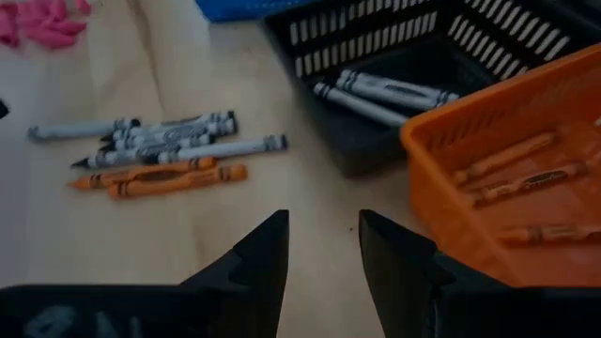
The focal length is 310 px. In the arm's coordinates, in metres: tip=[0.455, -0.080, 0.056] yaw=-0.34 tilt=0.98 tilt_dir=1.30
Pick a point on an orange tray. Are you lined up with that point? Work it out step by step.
Orange tray: pixel (546, 101)
Going straight down, the gripper lands at: (334, 272)
Gap right in the image ≈ 0.114 m
Gap up in the image ≈ 0.071 m
Image right, in the arm's axes = (cos(yaw), sin(yaw)) = (cos(-0.34), sin(-0.34)) = (0.943, -0.333)
Image up, in the arm's axes = (-sin(yaw), cos(yaw)) = (0.333, 0.943)
Move = gap right · image right + gap up · image up = 0.114 · (0.943, -0.333) + 0.071 · (0.333, 0.943) = (0.131, 0.029) m
Target = tip + move = (0.455, -0.080) + (0.131, 0.029) = (0.586, -0.051) m
Length of the move = √(0.131² + 0.029²) = 0.134 m
Lined up (within 0.02 m)? 0.134 ≥ 0.02, so no
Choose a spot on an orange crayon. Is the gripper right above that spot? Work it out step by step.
Orange crayon: pixel (99, 181)
Going straight down, the gripper lands at: (334, 272)
Gap right in the image ≈ -0.138 m
Gap up in the image ≈ 0.055 m
Image right, in the arm's axes = (cos(yaw), sin(yaw)) = (cos(-0.34), sin(-0.34)) = (0.943, -0.333)
Image up, in the arm's axes = (-sin(yaw), cos(yaw)) = (0.333, 0.943)
Move = gap right · image right + gap up · image up = -0.138 · (0.943, -0.333) + 0.055 · (0.333, 0.943) = (-0.112, 0.098) m
Target = tip + move = (0.455, -0.080) + (-0.112, 0.098) = (0.343, 0.018) m
Length of the move = √((-0.112)² + 0.098²) = 0.149 m
Lined up (within 0.02 m)? 0.149 ≥ 0.02, so no
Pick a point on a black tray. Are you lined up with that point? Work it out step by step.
Black tray: pixel (332, 36)
Going straight down, the gripper lands at: (334, 272)
Gap right in the image ≈ 0.010 m
Gap up in the image ≈ 0.143 m
Image right, in the arm's axes = (cos(yaw), sin(yaw)) = (cos(-0.34), sin(-0.34)) = (0.943, -0.333)
Image up, in the arm's axes = (-sin(yaw), cos(yaw)) = (0.333, 0.943)
Move = gap right · image right + gap up · image up = 0.010 · (0.943, -0.333) + 0.143 · (0.333, 0.943) = (0.057, 0.132) m
Target = tip + move = (0.455, -0.080) + (0.057, 0.132) = (0.512, 0.052) m
Length of the move = √(0.057² + 0.132²) = 0.144 m
Lined up (within 0.02 m)? 0.144 ≥ 0.02, so no
